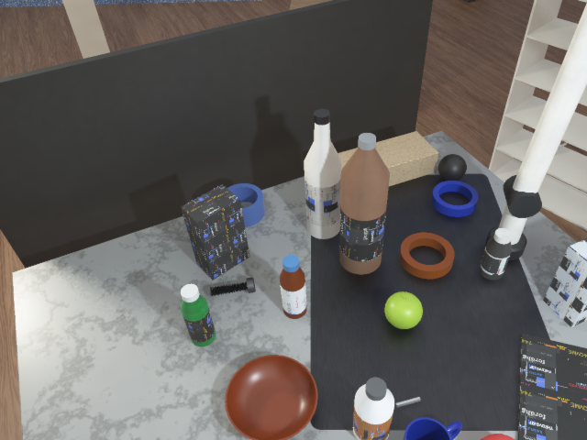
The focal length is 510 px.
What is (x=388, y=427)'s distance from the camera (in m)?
0.773

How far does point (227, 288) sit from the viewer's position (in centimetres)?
101.9

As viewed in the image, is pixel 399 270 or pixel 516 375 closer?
pixel 516 375

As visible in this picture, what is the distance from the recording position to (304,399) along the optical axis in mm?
855

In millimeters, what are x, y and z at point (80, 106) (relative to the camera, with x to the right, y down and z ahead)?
(-451, -239, 1076)

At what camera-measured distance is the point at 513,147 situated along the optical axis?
2.123m

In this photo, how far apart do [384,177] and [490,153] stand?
167.1cm

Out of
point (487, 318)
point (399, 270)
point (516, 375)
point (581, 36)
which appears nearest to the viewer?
point (581, 36)

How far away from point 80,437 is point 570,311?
2.889 feet

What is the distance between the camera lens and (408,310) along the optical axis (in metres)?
0.914

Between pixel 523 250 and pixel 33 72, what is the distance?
1049 millimetres

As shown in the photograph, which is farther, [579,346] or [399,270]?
[399,270]

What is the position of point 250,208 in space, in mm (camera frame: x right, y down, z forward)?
(-96, -26, 1147)

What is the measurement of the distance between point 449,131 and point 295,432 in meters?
2.032

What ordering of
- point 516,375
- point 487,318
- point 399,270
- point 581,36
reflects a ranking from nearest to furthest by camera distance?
1. point 581,36
2. point 516,375
3. point 487,318
4. point 399,270

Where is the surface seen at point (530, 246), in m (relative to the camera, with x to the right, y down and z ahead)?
(0.506, 0.056, 1.086)

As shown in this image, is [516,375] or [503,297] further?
[503,297]

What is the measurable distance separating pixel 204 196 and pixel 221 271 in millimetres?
171

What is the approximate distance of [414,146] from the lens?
1.259 meters

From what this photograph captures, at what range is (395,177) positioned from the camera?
4.055ft

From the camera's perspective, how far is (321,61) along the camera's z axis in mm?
1257

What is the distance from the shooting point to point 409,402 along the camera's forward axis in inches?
33.29

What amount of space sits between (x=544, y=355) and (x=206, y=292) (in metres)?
0.641
